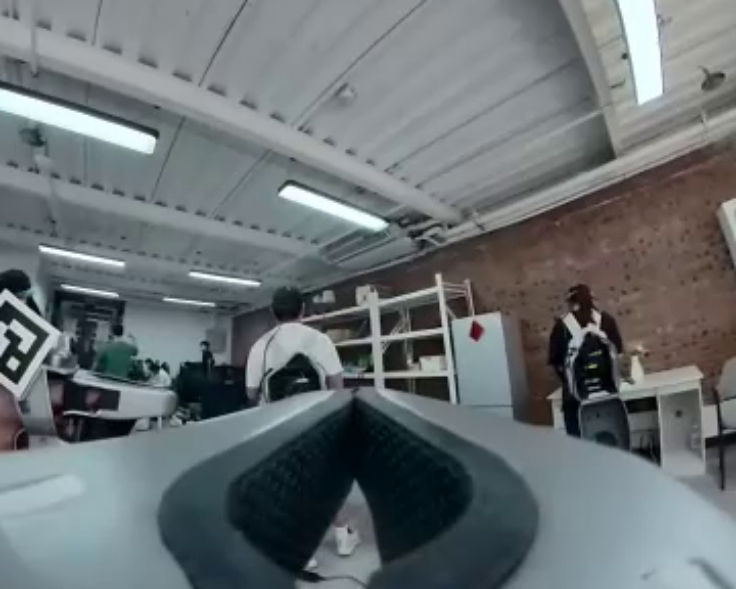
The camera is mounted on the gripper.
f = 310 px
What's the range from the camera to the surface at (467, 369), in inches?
110.8 inches

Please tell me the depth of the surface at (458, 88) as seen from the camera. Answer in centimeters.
171.4 centimeters

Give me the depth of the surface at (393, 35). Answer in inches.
51.3 inches

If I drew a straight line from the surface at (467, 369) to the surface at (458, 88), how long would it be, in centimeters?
233.6 centimeters

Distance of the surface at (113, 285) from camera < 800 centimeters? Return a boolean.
true

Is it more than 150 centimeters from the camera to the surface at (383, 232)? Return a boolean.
true

